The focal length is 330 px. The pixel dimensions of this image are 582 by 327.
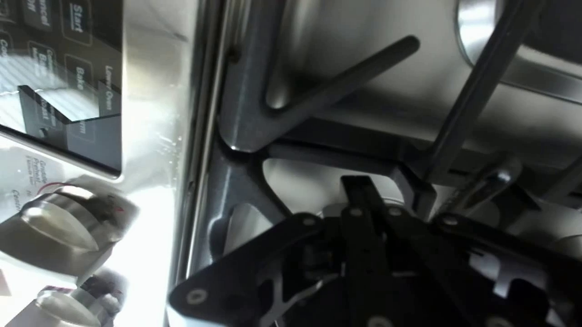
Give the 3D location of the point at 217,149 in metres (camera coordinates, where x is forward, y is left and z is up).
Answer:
(0.156, 0.036, 0.007)

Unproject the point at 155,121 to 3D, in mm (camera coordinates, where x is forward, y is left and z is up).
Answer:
(151, 63, 20)

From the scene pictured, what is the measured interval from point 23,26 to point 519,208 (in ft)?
0.889

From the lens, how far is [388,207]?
0.434ft

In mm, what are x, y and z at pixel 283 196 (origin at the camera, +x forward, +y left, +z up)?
(258, 8, -24)

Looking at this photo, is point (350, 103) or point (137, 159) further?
point (350, 103)

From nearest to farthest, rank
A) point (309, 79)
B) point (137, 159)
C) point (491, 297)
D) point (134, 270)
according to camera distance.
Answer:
point (491, 297)
point (137, 159)
point (134, 270)
point (309, 79)

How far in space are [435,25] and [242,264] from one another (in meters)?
0.191

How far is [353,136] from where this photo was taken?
179 millimetres

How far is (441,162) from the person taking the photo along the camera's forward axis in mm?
165

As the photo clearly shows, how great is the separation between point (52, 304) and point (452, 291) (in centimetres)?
24.1

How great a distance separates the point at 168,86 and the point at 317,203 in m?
0.158

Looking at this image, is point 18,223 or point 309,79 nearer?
point 18,223

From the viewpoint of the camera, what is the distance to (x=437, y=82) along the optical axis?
23.6 centimetres

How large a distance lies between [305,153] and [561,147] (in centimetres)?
23.8

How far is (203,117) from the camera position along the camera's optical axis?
0.523 feet

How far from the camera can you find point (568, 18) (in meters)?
0.181

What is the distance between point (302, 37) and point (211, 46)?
3.43 inches

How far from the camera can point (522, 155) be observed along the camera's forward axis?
28.1 cm

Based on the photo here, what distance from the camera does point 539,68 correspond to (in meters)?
0.218

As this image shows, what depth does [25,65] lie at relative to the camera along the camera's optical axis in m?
0.158

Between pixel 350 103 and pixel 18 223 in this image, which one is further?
pixel 350 103

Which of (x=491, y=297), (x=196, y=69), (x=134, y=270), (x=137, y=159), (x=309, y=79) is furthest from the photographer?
(x=309, y=79)
